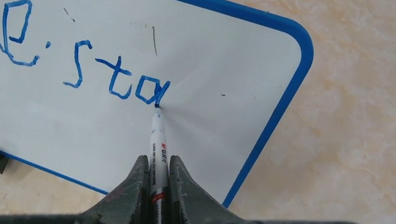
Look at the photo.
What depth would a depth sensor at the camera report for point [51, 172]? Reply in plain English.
The distance between the camera and point [51, 172] comes out to 27.7 centimeters.
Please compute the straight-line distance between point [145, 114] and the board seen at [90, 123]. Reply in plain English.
The actual distance between point [145, 114] and the board seen at [90, 123] is close to 5.5 centimeters.
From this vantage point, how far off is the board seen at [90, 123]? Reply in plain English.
The photo places the board seen at [90, 123] at a depth of 22.5 centimeters.
